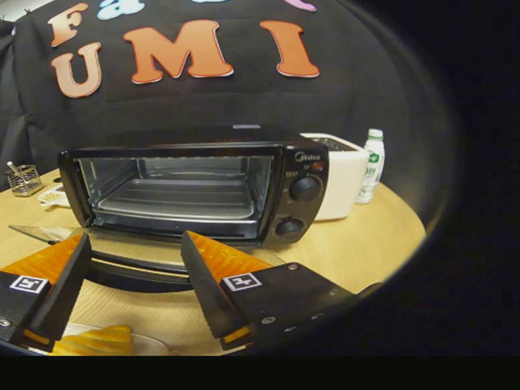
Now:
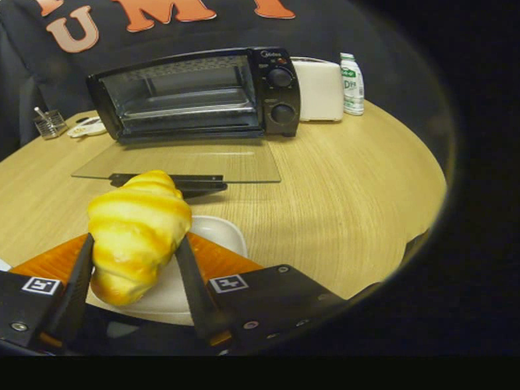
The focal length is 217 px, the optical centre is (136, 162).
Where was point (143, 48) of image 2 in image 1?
[143, 105]
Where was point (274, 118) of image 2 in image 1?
[278, 233]
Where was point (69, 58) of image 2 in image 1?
[65, 103]
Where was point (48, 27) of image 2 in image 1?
[53, 61]
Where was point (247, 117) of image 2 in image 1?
[246, 229]
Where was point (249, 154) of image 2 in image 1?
hidden
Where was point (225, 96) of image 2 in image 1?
[226, 193]
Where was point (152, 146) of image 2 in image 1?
[125, 245]
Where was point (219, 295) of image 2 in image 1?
on the gripper
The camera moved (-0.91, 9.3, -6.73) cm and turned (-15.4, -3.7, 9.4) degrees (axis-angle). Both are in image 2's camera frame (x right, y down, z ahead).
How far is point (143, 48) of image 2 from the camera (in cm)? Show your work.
Same point in image 1: (143, 105)
Lens distortion: too large to triangulate
Depth ≈ 81.3 cm
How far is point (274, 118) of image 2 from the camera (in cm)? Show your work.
Same point in image 1: (278, 233)
Lens distortion: too large to triangulate
Depth ≈ 28.6 cm
